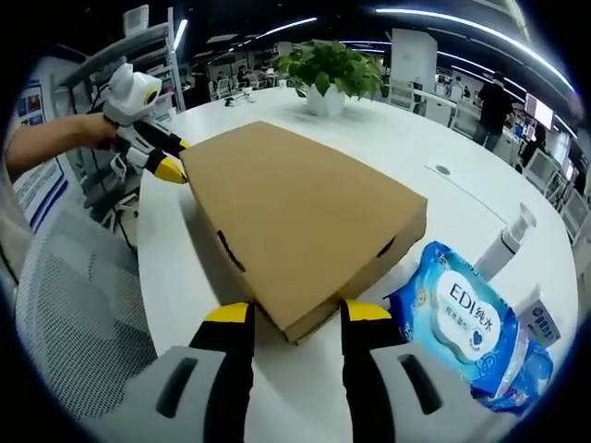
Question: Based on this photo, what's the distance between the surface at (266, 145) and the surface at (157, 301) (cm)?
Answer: That's roughly 23.6 centimeters.

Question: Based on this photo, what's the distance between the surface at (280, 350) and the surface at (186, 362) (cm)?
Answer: That's roughly 11.9 centimeters.

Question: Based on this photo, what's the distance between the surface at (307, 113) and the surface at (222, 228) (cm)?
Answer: That's roughly 67.2 centimeters.

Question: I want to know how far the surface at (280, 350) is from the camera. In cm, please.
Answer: 14.5 centimeters, roughly.

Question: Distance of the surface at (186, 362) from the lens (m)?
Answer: I'd say 0.049 meters.

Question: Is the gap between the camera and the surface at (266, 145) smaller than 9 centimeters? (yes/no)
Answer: No

